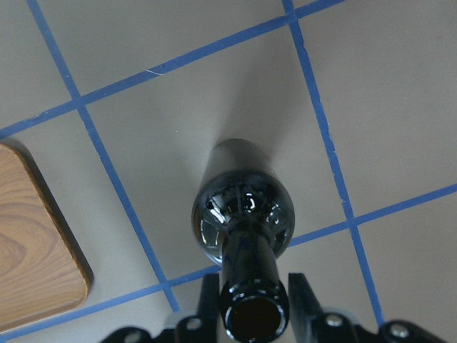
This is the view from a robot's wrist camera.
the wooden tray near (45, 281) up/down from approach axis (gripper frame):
down 108 millimetres
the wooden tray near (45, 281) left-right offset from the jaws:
left 244 millimetres
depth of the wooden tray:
415 millimetres
